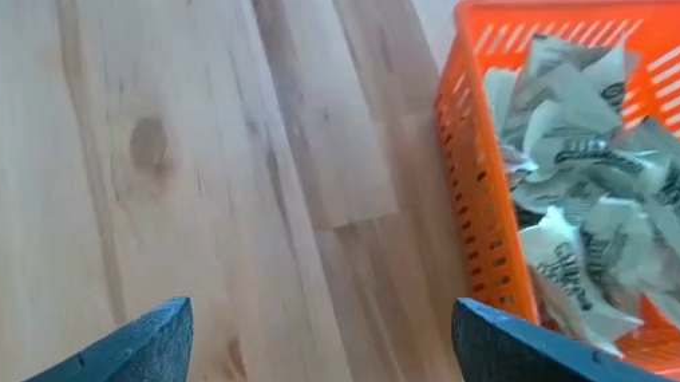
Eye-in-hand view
Operator: Going by the picture from the wrist, should the gripper shift up or shift down to point at the orange basket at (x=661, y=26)?
Robot: Up
Operator: Ignoring left-right and up-down, how far ahead of the fingers along the approach axis is the orange basket? (Unit: mm)
Robot: Approx. 115 millimetres
Operator: Is the orange basket leftward or rightward of the gripper?
Robot: Right
Operator: What's the planar correction from the current tool axis to the pale sachet at (x=590, y=319)? (Unit: mm)
Robot: Right 106 millimetres / down 31 millimetres
Operator: How far ahead of your fingertips is the pale sachet at (x=590, y=319), counting only the way the gripper faces? (Unit: mm)
Robot: Approx. 48 millimetres
